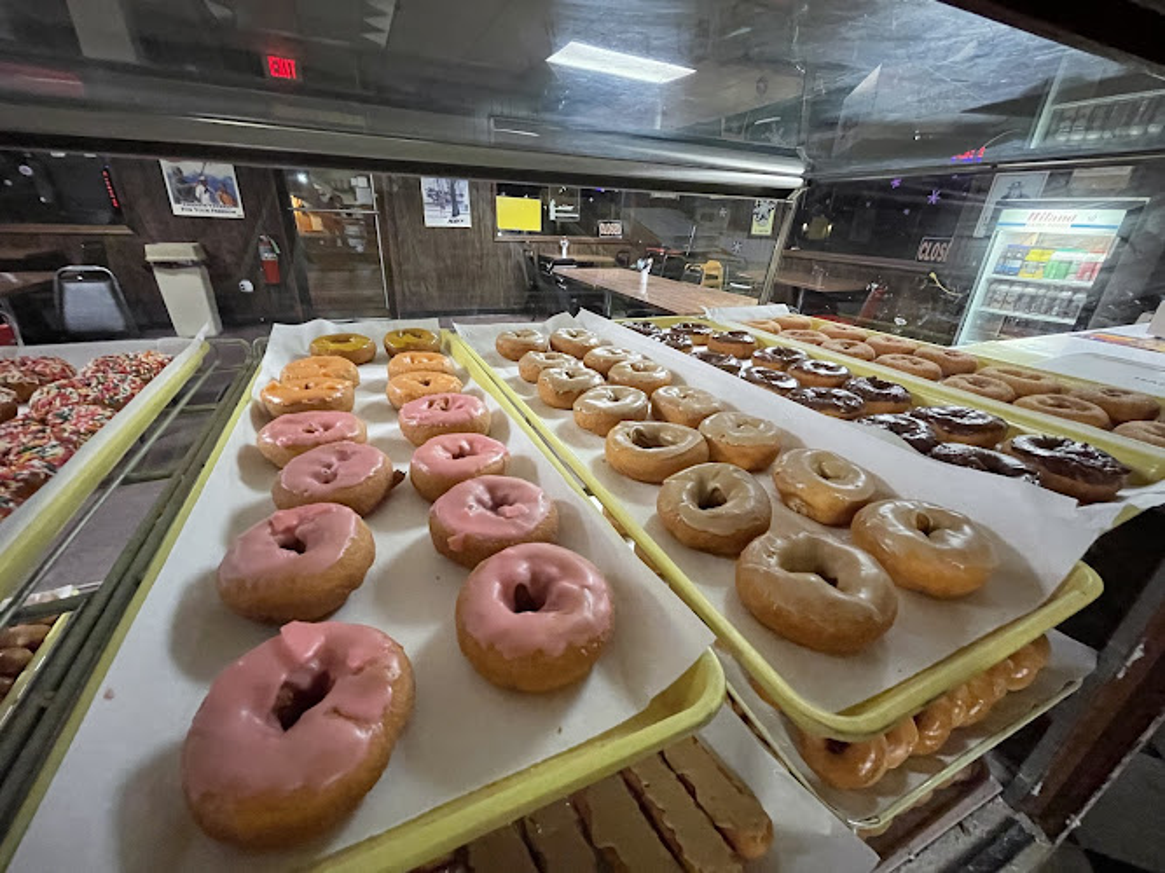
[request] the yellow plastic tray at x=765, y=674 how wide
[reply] I'd put it at 26.9 cm.
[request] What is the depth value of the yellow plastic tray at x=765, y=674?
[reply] Somewhere near 36.8 cm.
